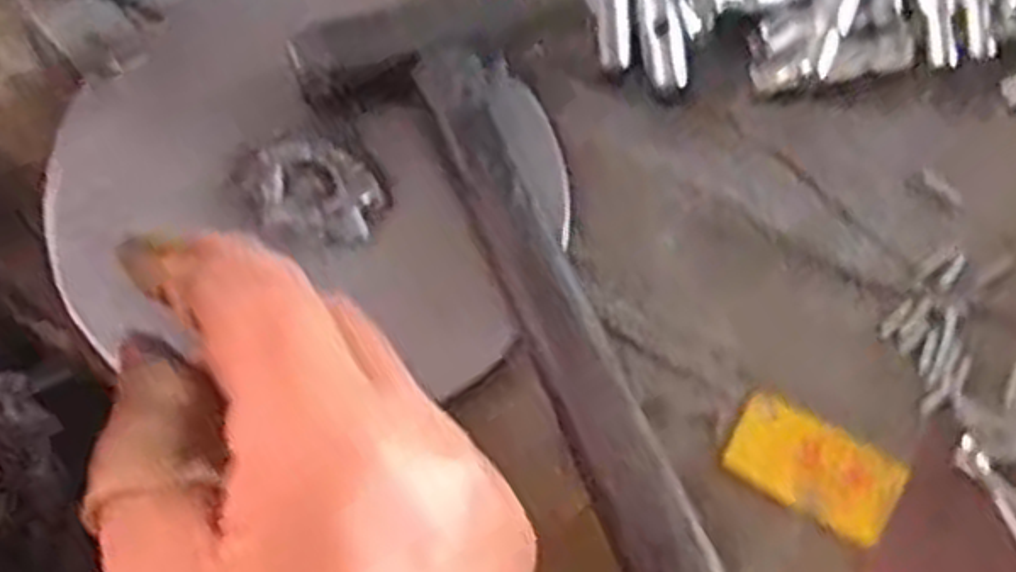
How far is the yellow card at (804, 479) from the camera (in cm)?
31.2
